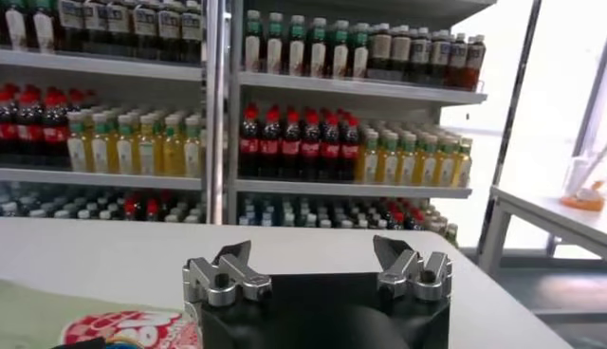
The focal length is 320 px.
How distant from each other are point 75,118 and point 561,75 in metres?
2.251

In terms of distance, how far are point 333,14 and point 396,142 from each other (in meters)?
0.603

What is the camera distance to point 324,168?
1130mm

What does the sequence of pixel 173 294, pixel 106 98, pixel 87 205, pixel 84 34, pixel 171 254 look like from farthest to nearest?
1. pixel 106 98
2. pixel 87 205
3. pixel 84 34
4. pixel 171 254
5. pixel 173 294

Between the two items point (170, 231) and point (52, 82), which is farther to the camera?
point (52, 82)

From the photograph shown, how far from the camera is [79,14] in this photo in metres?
0.951

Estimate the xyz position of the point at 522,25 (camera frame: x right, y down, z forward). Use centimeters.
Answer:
(105.7, -75.6, 153.3)

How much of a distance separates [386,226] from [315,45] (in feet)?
2.293

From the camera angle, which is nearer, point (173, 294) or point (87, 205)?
point (173, 294)

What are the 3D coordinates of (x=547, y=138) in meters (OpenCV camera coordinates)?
(1.367, -0.227, 1.772)

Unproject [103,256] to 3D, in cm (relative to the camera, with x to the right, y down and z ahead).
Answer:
(-28.1, 10.7, 43.1)

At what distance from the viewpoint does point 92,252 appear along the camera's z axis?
0.436 metres

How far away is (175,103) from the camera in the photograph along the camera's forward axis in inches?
51.88

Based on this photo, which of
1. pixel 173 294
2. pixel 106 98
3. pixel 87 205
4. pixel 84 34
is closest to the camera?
pixel 173 294

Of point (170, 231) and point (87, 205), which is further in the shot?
point (87, 205)

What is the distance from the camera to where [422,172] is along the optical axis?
1153 millimetres

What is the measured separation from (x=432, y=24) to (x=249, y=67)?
855 millimetres

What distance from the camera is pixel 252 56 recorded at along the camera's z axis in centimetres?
103.3

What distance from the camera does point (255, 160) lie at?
43.19 inches

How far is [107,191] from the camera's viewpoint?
50.02 inches

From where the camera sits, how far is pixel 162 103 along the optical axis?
1312 mm

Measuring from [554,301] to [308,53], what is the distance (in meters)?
1.906

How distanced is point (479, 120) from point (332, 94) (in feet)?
2.727
